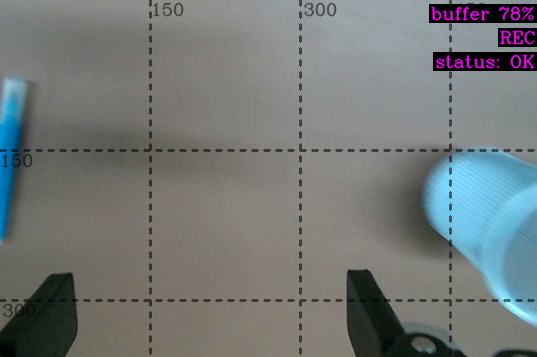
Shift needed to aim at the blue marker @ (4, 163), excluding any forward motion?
Left 16.4 cm, up 0.1 cm
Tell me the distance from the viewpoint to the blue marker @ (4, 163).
34.0 cm
